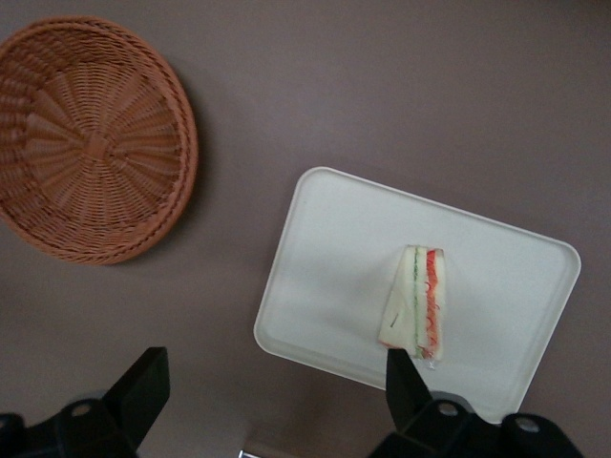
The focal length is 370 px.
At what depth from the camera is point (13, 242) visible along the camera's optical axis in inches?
20.64

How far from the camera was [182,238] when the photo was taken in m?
0.505

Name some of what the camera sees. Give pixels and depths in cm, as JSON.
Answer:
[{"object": "reddish-brown wicker basket", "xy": [91, 133], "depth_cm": 48.1}, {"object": "tray", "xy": [325, 285], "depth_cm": 50.0}]

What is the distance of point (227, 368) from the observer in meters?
0.528

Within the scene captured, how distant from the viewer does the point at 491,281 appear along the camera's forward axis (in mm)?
482

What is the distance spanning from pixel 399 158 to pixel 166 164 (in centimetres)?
30.0

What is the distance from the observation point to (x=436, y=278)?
19.08 inches

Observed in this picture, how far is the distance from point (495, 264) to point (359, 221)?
184mm

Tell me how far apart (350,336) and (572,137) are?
0.374m

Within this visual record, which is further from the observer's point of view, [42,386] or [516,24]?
[42,386]

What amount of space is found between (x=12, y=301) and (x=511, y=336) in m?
0.704

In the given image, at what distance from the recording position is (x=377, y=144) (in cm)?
46.9

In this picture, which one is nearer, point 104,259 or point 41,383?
point 104,259

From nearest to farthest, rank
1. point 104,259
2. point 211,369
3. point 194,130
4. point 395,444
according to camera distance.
1. point 395,444
2. point 194,130
3. point 104,259
4. point 211,369

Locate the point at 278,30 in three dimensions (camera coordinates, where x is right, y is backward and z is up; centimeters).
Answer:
(-3.7, -45.9, 25.4)

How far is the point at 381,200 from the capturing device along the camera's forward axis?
0.478 metres

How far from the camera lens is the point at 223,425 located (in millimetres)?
541

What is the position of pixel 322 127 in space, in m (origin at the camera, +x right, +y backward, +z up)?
(0.018, -0.471, 0.136)
